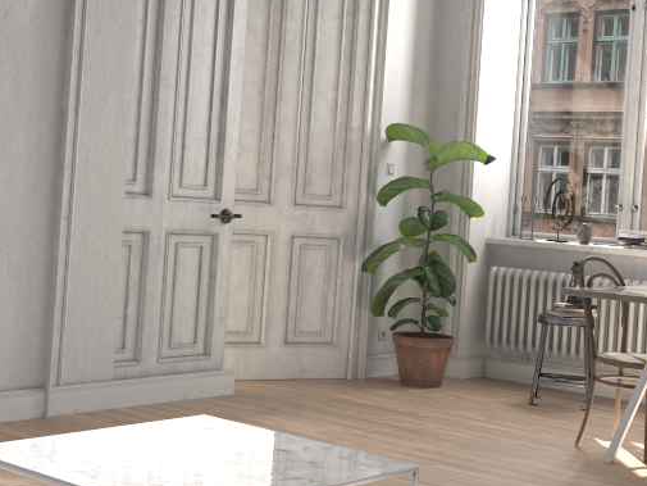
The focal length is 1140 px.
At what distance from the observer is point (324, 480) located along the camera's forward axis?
9.45 feet

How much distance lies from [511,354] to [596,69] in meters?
1.98

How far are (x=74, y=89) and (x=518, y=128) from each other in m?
3.42

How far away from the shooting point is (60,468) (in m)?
2.86

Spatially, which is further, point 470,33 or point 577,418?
point 470,33

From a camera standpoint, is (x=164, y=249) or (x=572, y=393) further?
(x=572, y=393)

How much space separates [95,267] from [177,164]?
750mm

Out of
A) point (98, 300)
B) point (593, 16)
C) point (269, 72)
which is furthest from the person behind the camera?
point (593, 16)

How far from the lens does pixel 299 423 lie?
5.66 m

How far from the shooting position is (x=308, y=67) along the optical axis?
6.99 meters

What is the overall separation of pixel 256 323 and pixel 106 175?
166 centimetres

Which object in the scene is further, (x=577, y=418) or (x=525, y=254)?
(x=525, y=254)

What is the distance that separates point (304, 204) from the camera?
23.1 ft

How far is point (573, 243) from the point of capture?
7482 mm

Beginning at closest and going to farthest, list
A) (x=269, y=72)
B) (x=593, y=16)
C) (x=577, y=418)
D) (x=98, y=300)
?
(x=98, y=300) → (x=577, y=418) → (x=269, y=72) → (x=593, y=16)

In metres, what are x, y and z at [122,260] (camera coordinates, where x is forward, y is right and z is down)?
(5.83, -1.02, 0.09)

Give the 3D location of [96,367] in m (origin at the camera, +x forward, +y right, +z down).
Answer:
(5.71, -1.12, 0.61)

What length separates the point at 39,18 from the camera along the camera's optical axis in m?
5.30

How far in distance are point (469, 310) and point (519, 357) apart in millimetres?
451

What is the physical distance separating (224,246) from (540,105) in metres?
2.64

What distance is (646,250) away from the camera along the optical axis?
6.87 m

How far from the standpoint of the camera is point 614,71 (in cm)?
735

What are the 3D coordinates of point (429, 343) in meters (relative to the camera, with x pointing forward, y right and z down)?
(6.94, 0.65, 0.61)
